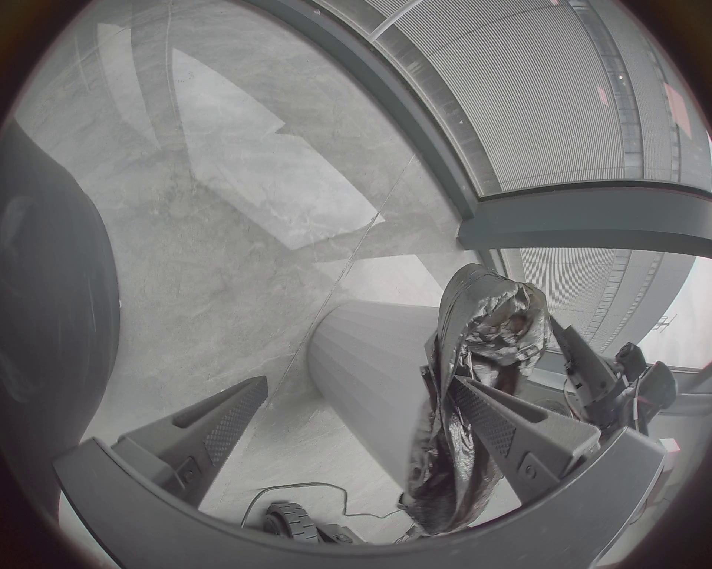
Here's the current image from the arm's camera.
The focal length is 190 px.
The camera sees pixel (190, 235) at a depth of 18.8cm.
Measured from the camera, pixel (296, 310) is 27.8cm away.
Straight-line distance, pixel (479, 144) to pixel (359, 299): 51.6cm.
Between pixel (325, 182) and pixel (359, 299), the one that comes first in depth is pixel (325, 182).
In this image, the depth of pixel (413, 219) is roughly 41.4cm.
Seen from the camera, pixel (479, 144) lies at a depth of 38.1cm.
The distance from pixel (296, 310) to pixel (325, 182) is 21.0cm.
